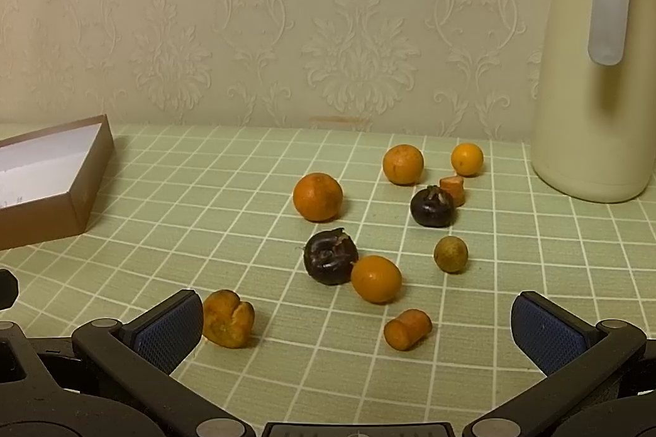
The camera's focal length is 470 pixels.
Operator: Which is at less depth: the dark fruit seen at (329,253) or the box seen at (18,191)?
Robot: The dark fruit.
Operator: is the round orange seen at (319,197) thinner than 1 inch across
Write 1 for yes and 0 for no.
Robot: 0
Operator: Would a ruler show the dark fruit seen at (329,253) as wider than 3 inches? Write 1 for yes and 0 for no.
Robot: 0
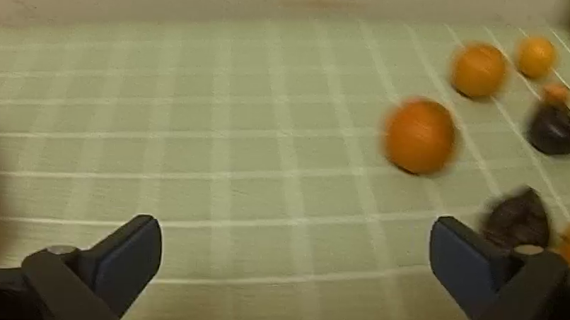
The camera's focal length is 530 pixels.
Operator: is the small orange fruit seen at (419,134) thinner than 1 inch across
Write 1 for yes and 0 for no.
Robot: 0
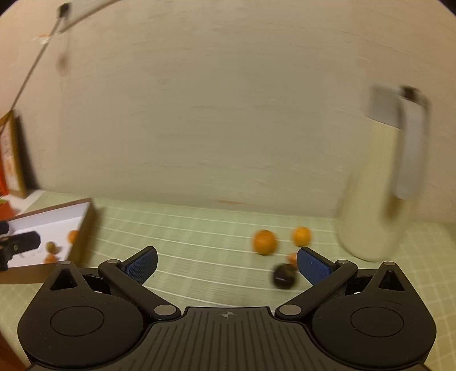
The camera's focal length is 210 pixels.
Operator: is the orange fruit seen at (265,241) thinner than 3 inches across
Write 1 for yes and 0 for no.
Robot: 1
